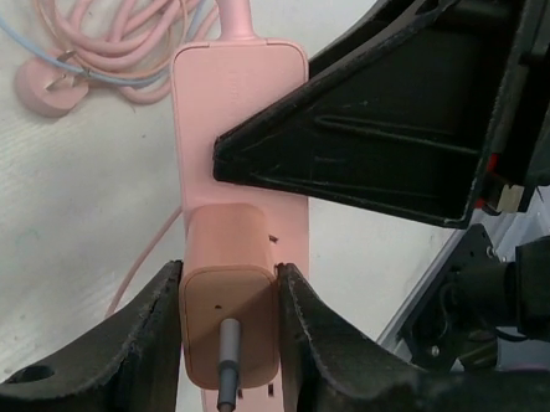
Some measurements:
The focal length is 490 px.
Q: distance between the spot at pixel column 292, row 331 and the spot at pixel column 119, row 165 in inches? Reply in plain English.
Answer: A straight line from the spot at pixel column 292, row 331 to the spot at pixel column 119, row 165 would be 9 inches long.
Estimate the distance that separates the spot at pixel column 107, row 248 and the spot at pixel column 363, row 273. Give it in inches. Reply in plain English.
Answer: Measured point to point, the spot at pixel column 107, row 248 and the spot at pixel column 363, row 273 are 9 inches apart.
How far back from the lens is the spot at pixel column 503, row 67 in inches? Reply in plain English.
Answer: The spot at pixel column 503, row 67 sits 5 inches from the camera.
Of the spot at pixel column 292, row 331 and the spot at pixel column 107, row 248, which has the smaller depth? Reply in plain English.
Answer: Of the spot at pixel column 292, row 331 and the spot at pixel column 107, row 248, the lower depth value goes to the spot at pixel column 292, row 331.
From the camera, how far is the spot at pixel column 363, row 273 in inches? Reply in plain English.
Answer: Relative to the camera, the spot at pixel column 363, row 273 sits at a depth of 17 inches.
